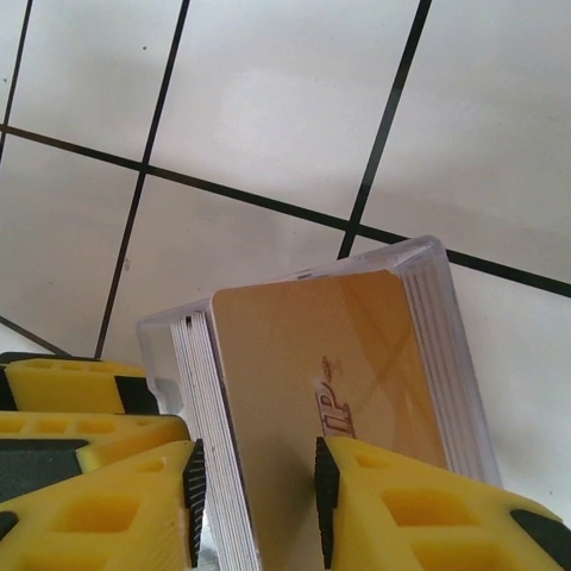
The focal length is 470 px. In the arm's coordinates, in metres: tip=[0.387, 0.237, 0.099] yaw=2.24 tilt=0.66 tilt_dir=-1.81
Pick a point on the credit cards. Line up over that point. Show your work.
Credit cards: at (309, 370)
Spot straight below the gripper: (264, 460)
Offset right in the image ≈ 0.004 m
Offset up in the image ≈ 0.017 m
Image right, in the arm's axes = (cos(yaw), sin(yaw)) = (cos(2.24), sin(2.24)) = (-0.620, 0.784)
Image up, in the arm's axes = (-sin(yaw), cos(yaw)) = (-0.784, -0.620)
Move = offset right · image right + offset up · image up = 0.004 · (-0.620, 0.784) + 0.017 · (-0.784, -0.620) = (-0.016, -0.007) m
New position = tip + move = (0.387, 0.237) + (-0.016, -0.007) = (0.371, 0.230) m
Distance to move = √((-0.016)² + (-0.007)²) = 0.017 m
Lined up to begin with (within 0.02 m)? 0.017 < 0.02, so yes
